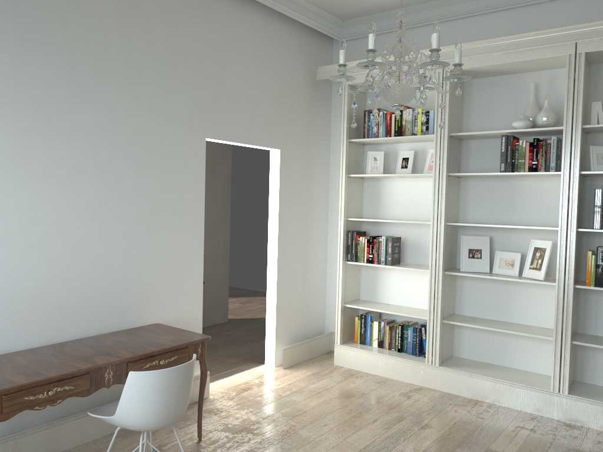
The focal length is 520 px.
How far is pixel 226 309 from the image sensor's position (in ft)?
21.6

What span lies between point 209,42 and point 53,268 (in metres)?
2.04

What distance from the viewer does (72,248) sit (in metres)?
3.20

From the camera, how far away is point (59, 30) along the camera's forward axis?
10.1ft

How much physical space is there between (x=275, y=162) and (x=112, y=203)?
5.74 ft

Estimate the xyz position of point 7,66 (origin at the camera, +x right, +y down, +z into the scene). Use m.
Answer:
(-1.60, -0.87, 2.85)

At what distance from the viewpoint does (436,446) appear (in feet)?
10.8

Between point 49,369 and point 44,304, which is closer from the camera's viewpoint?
point 49,369

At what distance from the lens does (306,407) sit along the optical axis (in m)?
3.89

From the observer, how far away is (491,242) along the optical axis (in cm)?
443

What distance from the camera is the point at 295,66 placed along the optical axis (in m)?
4.87

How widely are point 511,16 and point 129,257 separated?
356 cm

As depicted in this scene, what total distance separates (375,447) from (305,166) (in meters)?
2.69

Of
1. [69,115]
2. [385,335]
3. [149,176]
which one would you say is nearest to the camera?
[69,115]

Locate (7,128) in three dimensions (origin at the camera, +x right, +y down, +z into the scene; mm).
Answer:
(-1613, -538, 2863)

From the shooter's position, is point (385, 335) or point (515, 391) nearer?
point (515, 391)

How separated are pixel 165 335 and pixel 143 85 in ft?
5.51

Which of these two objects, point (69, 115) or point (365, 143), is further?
point (365, 143)

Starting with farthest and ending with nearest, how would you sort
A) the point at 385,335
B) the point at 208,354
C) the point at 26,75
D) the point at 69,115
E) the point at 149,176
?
the point at 208,354, the point at 385,335, the point at 149,176, the point at 69,115, the point at 26,75

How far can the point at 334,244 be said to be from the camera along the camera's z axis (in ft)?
17.7

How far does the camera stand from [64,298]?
317 centimetres

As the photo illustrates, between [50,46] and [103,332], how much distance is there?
1.78 m

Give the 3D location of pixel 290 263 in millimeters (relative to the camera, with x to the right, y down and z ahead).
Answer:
(-103, 360, 4943)
